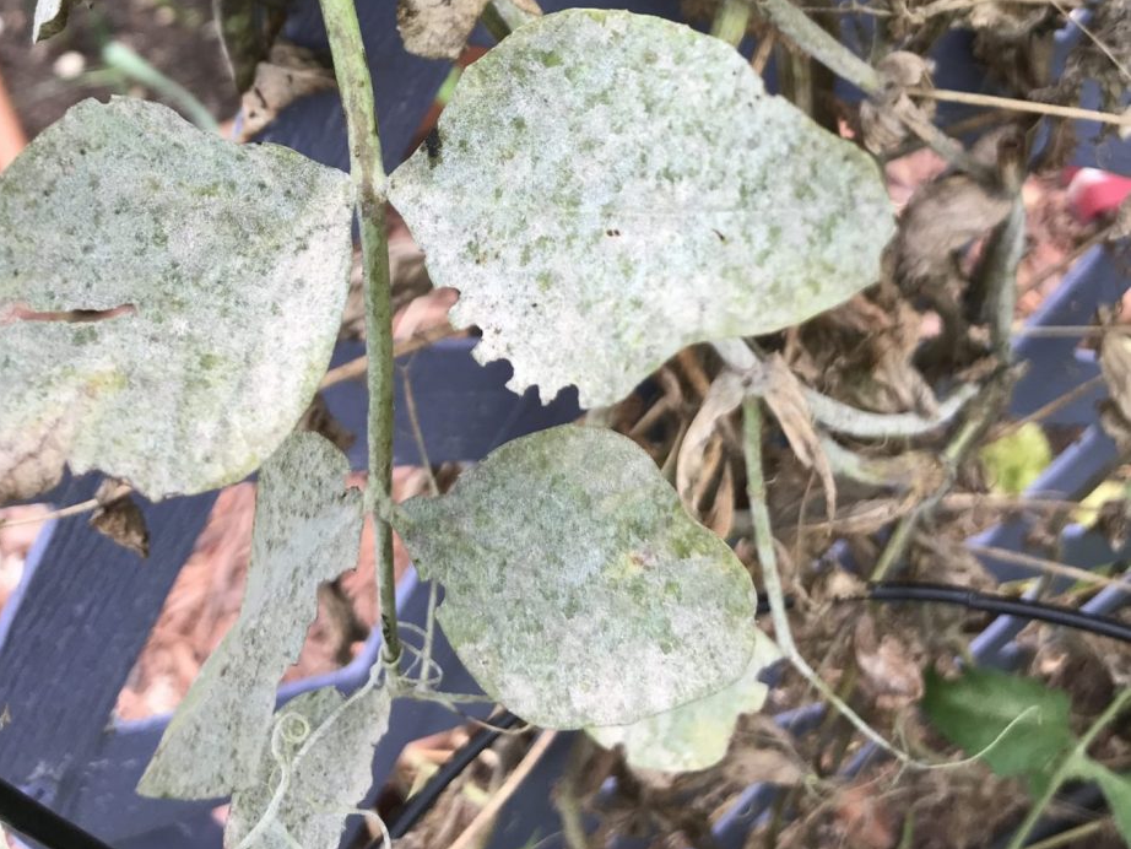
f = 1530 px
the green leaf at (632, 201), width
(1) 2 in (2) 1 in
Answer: 1
